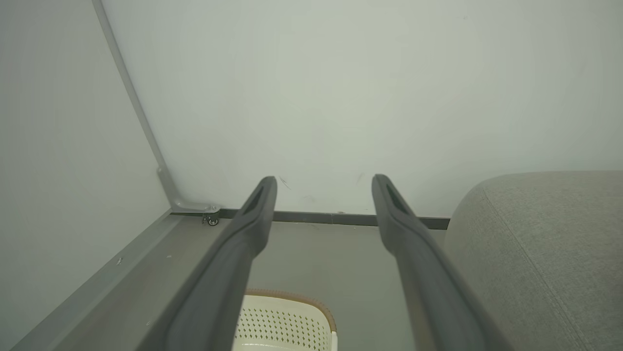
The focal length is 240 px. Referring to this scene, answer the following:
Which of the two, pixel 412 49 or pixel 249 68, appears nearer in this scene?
pixel 412 49

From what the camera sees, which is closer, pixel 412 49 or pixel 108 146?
pixel 412 49

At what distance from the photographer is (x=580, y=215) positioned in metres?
0.318

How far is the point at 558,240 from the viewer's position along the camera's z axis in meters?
0.304

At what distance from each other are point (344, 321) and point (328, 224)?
398 millimetres

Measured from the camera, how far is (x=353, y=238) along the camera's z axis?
887 millimetres

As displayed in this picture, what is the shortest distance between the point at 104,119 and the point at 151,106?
15.9 cm

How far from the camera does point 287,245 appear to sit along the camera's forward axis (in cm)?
89.4

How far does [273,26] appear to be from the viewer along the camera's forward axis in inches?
25.52

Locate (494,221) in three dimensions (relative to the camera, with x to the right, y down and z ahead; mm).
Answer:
(300, 43, 392)

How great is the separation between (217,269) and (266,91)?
30.37 inches

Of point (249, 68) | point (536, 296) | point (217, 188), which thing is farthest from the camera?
point (217, 188)

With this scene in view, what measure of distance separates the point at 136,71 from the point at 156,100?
0.110 metres

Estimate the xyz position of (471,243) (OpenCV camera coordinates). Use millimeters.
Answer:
(285, 87, 429)

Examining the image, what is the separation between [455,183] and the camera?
2.507 ft

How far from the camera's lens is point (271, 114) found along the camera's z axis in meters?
0.787

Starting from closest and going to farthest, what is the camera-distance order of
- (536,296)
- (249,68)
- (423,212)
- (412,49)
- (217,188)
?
(536,296) < (412,49) < (249,68) < (423,212) < (217,188)

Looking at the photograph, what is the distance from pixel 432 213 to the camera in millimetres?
847

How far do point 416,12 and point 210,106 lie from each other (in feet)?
2.191

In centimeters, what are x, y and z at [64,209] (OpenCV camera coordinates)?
(-71.5, 4.2, 66.6)

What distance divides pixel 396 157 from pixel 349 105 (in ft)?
0.722

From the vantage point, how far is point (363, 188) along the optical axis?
2.808ft

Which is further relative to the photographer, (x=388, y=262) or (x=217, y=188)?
(x=217, y=188)
